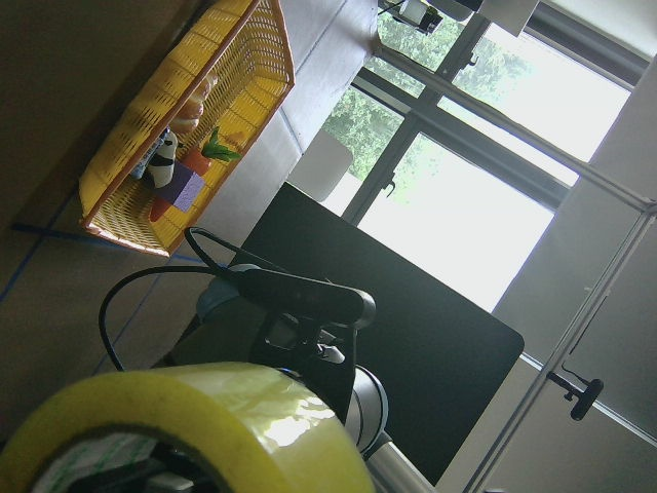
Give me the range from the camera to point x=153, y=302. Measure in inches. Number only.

42.1

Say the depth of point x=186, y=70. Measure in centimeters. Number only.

60.2

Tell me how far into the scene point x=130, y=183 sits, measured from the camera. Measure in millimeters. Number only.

708

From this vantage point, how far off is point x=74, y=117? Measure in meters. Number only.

0.543

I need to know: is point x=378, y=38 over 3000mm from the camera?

no

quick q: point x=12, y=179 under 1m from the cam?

yes

